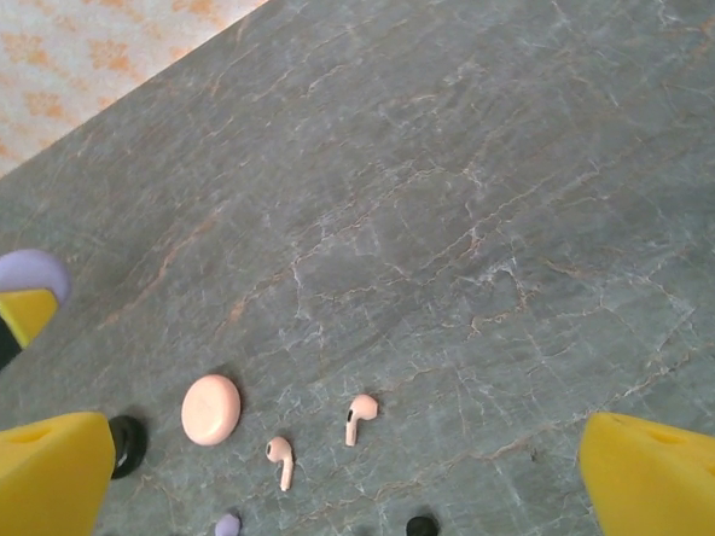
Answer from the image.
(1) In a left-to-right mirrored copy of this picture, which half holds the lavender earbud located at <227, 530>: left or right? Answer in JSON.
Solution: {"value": "right"}
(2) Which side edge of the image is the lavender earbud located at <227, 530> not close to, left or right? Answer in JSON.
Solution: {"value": "right"}
